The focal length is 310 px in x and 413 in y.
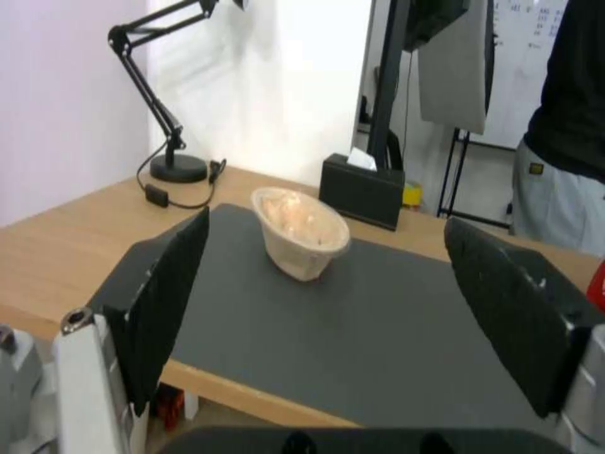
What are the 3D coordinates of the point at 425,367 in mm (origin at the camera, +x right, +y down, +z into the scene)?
(154, 132, 380)

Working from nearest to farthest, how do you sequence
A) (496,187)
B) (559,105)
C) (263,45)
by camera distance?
1. (263,45)
2. (559,105)
3. (496,187)

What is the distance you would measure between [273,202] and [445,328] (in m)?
0.332

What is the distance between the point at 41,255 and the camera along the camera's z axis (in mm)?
441

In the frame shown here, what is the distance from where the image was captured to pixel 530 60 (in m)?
2.405

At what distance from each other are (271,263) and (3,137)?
79.7 cm

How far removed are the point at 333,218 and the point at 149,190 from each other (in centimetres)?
39.5

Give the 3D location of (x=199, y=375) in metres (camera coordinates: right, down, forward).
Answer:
(-0.110, 0.120, 0.327)

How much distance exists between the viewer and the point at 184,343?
1.151 ft

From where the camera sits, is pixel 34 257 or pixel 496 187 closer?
pixel 34 257

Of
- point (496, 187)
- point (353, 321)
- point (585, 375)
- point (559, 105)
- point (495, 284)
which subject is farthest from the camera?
point (496, 187)

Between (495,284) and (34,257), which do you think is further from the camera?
(34,257)

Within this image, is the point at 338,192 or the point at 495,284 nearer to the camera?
the point at 495,284

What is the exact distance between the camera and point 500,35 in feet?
7.964

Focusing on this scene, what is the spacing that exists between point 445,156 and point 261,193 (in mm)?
3029

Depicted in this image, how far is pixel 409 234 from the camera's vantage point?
0.730 m

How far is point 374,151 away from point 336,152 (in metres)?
0.178

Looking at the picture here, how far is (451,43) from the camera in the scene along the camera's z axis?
1803 mm

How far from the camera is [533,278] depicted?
91 mm

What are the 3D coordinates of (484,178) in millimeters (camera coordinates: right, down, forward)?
(1758, -344, 2914)

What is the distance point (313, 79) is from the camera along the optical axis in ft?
2.865

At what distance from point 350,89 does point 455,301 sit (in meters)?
0.529

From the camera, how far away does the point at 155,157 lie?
0.804m
